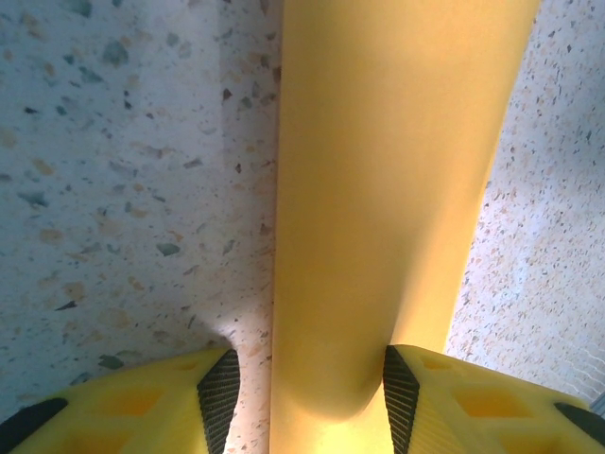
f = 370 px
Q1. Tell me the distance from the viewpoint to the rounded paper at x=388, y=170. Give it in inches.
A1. About 3.0 in

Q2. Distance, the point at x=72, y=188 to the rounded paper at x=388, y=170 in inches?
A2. About 2.3 in

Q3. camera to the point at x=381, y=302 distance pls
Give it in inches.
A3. About 3.6 in

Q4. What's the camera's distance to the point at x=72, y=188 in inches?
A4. About 2.4 in

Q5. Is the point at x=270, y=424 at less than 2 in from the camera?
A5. No

